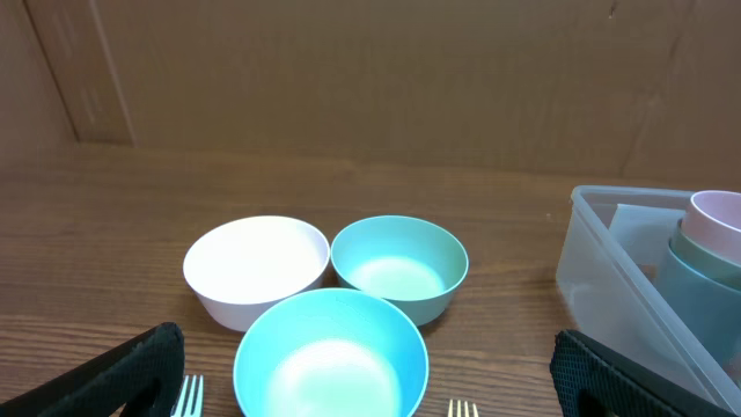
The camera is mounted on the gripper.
Q: After trading the spots of the green cup at pixel [400, 258] and the pale pink cup at pixel [711, 224], which way would the green cup at pixel [400, 258] have moved in the picture, left or right? Return JSON.
A: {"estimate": "right"}
Q: Would `dist(the green cup at pixel [400, 258]) < dist(the pale pink cup at pixel [711, 224])` evaluate to true, with dist measured from the camera? Return JSON.
A: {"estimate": "no"}
Q: From the camera's view, which side of the green cup at pixel [400, 258] should I push, left or right, to slide it away from the pale pink cup at pixel [711, 224]? Return JSON.
A: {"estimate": "right"}
Q: Towing the green cup at pixel [400, 258] and the pale pink cup at pixel [711, 224] away from the lens together, is the green cup at pixel [400, 258] the trailing one? Return JSON.
A: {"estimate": "no"}
